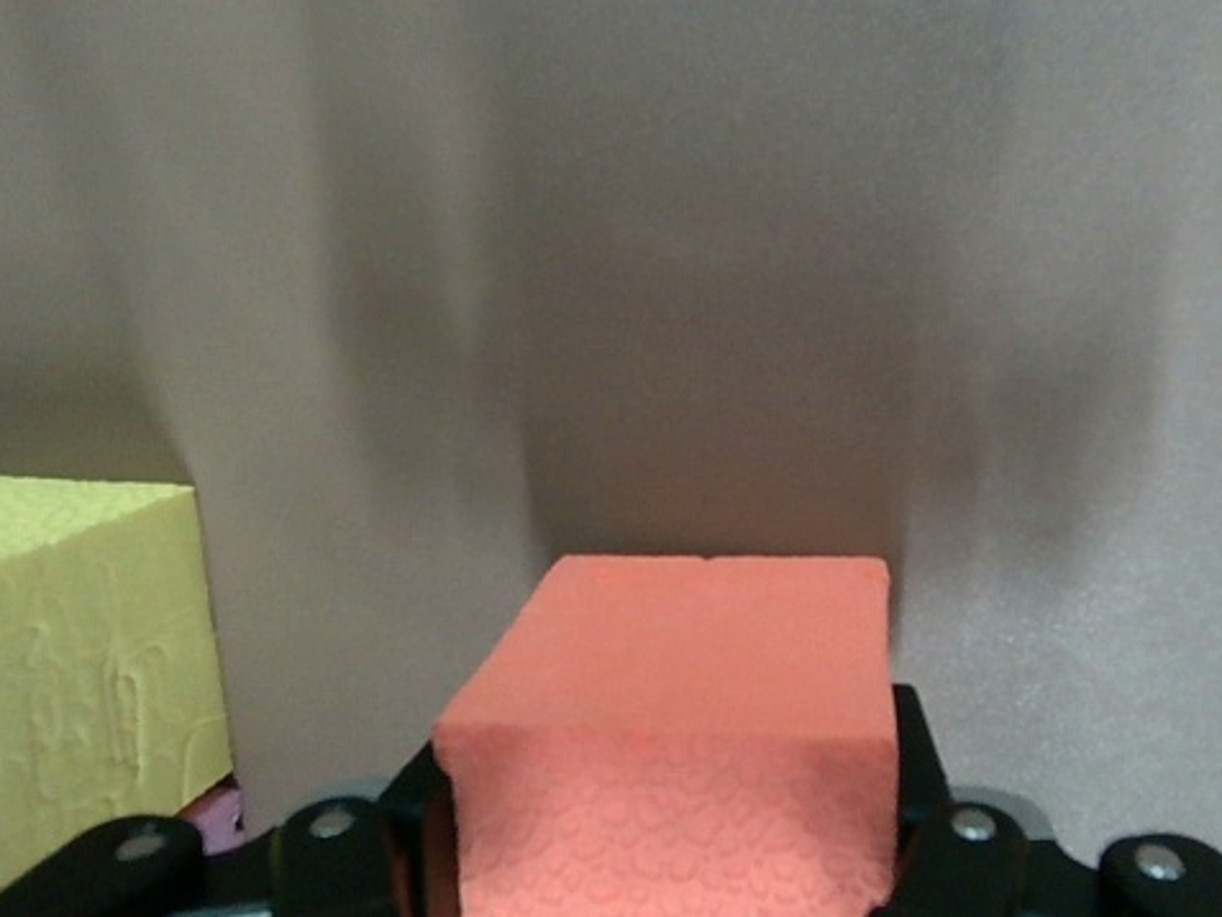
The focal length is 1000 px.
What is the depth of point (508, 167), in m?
0.175
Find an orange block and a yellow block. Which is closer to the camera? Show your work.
Orange block: pixel (664, 754), depth: about 12.0 cm
Yellow block: pixel (73, 657), depth: about 17.4 cm
Comparison: 12.0 < 17.4
Closer to the camera: orange block
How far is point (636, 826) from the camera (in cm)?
12.1
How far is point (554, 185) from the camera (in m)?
0.174
